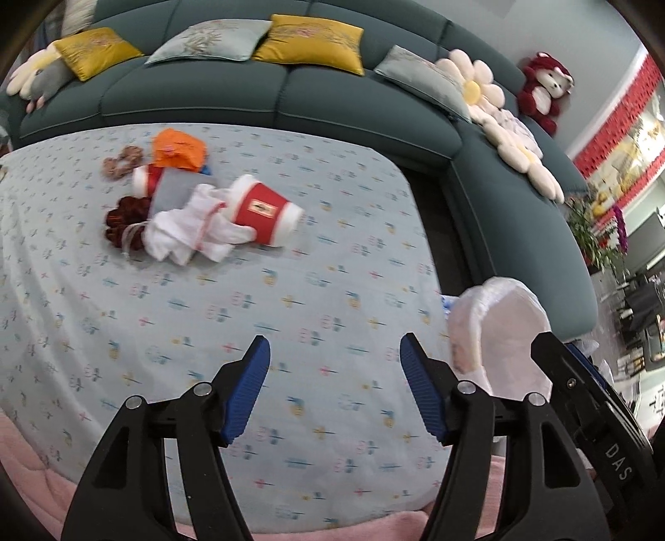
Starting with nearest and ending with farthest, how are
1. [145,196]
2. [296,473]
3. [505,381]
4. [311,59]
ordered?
[296,473] < [145,196] < [505,381] < [311,59]

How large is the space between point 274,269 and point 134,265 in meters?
0.169

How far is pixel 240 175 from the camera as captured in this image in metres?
0.334

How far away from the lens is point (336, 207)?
0.352 m

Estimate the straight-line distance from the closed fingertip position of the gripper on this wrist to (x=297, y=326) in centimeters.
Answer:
13.2

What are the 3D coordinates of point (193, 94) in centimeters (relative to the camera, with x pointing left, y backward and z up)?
(44.5, -58.1, 55.9)

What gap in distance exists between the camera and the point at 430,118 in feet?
2.600

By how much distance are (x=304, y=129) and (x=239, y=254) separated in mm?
647

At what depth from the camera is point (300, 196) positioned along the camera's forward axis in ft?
1.131

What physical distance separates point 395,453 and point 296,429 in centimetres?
10.8

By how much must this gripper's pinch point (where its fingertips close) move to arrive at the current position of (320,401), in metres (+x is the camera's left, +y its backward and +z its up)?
(0.013, -0.093, -0.091)

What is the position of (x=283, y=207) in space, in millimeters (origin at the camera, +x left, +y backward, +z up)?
(56, -278, 71)

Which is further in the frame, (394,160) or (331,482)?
(394,160)

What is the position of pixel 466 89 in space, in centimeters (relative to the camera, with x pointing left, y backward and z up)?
(-72.3, -99.5, 98.3)

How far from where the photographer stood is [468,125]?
921mm

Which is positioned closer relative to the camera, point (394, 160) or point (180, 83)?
point (180, 83)

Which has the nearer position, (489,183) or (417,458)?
(417,458)

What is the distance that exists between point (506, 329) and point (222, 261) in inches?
19.87

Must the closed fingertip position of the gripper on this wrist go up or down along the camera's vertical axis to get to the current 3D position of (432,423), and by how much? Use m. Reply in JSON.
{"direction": "down", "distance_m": 0.017}

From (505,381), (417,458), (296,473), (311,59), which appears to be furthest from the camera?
(311,59)

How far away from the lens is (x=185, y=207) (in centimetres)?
23.6

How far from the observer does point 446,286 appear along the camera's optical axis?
0.942 metres

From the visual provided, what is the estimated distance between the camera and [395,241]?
353 millimetres

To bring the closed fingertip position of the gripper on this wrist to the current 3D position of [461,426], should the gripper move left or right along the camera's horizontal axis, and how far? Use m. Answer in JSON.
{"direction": "right", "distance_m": 0.038}

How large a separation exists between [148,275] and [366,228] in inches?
11.15

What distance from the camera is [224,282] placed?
0.836 feet

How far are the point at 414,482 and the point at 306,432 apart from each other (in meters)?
0.140
